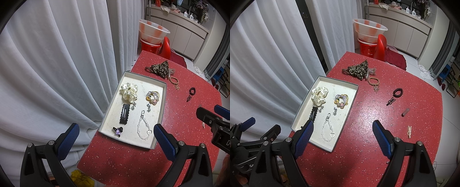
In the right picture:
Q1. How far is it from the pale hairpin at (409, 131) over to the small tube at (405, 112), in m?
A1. 0.094 m.

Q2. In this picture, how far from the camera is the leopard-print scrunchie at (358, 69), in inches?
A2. 16.7 in.

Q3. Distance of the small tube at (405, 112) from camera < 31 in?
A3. Yes.

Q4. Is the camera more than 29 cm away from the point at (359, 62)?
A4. Yes.

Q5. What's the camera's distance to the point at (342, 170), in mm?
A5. 257 mm.

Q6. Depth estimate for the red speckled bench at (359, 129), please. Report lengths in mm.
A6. 327 mm.

